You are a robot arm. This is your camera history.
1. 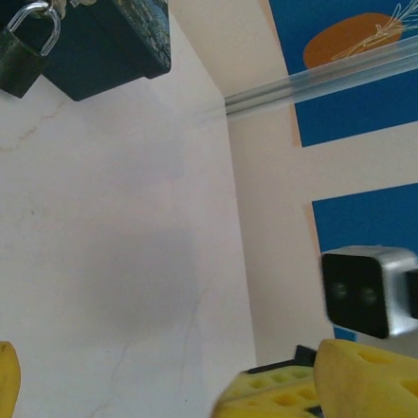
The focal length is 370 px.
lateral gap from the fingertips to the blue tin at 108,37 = 33mm to the left
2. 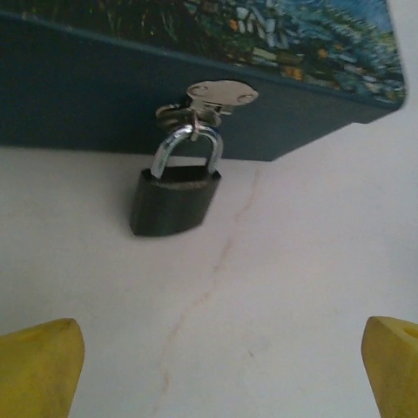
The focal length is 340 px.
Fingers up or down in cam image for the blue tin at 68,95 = Up
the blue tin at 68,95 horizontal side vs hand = Left
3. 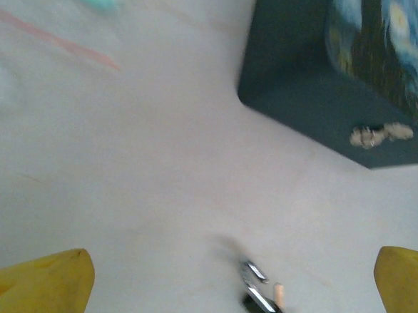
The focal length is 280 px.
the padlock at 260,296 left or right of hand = Right
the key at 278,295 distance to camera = 185mm
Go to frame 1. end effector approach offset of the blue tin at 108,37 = 167mm
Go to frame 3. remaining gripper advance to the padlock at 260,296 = 41mm
